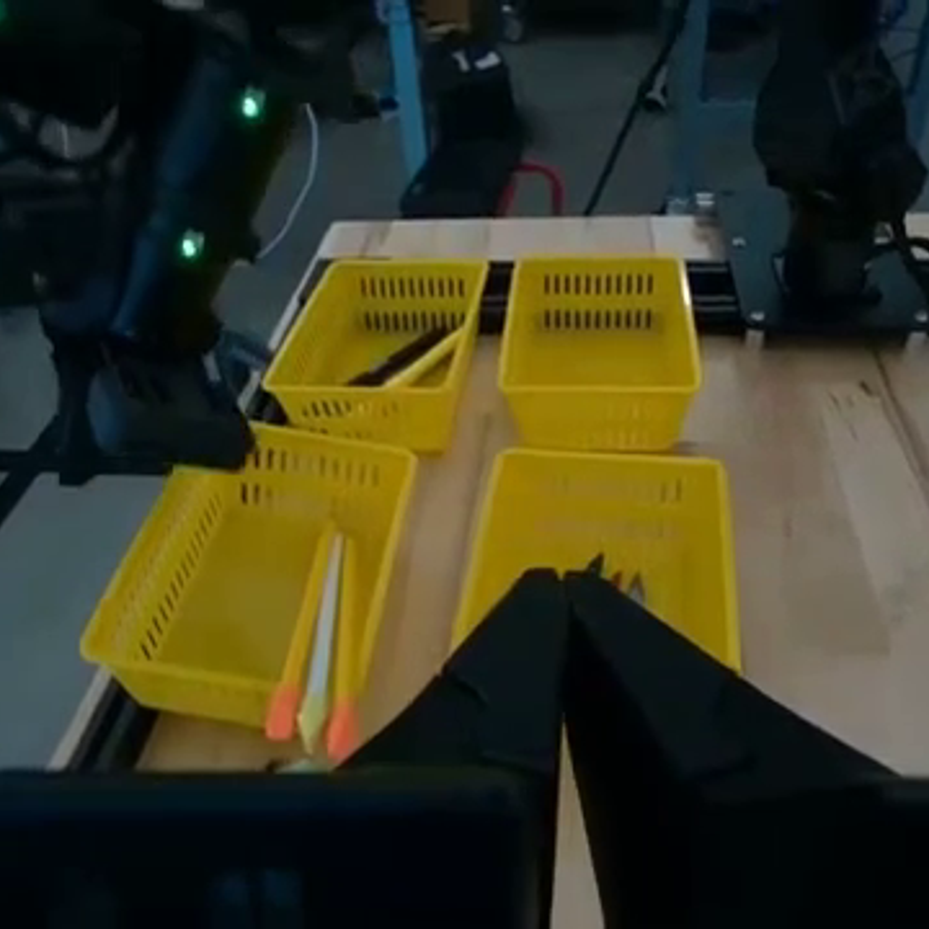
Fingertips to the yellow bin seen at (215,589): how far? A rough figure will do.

14 in

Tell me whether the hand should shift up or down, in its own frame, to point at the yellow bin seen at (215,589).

down

